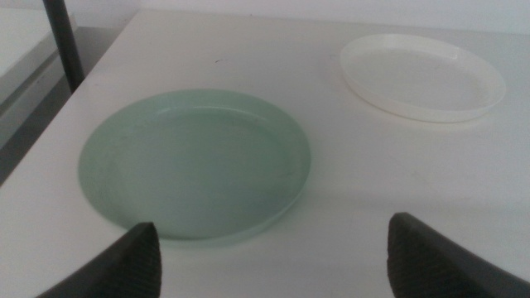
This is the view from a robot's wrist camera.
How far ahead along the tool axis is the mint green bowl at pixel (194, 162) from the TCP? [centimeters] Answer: That'd be 19.7 centimeters.
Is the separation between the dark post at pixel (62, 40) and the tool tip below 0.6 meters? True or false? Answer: True.
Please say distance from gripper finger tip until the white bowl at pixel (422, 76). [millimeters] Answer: Close to 413 millimeters.
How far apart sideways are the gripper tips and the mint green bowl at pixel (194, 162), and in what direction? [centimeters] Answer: 6.5 centimeters left, roughly.
